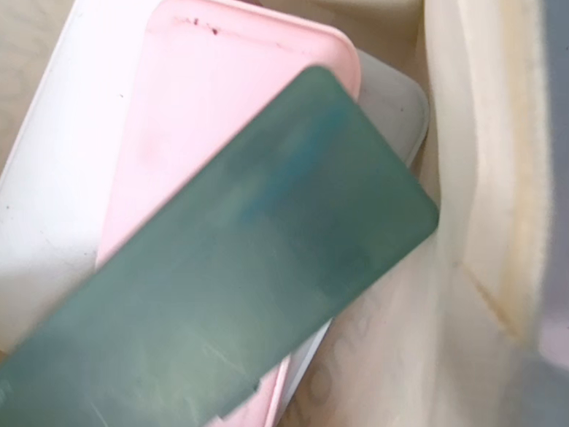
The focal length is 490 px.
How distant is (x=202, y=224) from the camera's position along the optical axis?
151mm

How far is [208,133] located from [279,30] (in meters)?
0.040

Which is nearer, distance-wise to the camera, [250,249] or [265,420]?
[250,249]

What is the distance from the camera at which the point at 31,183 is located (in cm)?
25.4

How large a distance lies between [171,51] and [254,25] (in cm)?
3.1

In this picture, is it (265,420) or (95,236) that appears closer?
(265,420)

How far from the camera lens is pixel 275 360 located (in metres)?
0.152

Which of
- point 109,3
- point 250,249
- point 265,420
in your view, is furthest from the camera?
point 109,3

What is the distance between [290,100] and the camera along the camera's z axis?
5.49 inches

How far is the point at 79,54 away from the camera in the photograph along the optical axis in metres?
0.244

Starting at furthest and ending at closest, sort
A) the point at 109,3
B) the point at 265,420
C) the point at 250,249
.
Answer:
1. the point at 109,3
2. the point at 265,420
3. the point at 250,249

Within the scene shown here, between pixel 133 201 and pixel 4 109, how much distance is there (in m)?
0.116

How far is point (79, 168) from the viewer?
248mm

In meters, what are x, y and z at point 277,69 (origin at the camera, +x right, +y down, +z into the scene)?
(-0.002, -0.044, 0.166)

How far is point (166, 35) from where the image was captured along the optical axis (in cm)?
17.3

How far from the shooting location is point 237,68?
170 millimetres

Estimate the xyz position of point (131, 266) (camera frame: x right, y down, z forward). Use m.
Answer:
(-0.049, 0.016, 0.157)

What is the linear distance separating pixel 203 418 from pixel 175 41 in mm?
122

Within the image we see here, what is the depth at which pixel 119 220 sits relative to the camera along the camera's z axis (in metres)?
0.183

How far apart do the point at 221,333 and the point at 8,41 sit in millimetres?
175

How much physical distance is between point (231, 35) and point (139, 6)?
0.288 ft

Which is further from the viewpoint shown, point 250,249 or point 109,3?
point 109,3

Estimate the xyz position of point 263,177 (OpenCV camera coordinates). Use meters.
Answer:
(-0.006, -0.010, 0.146)
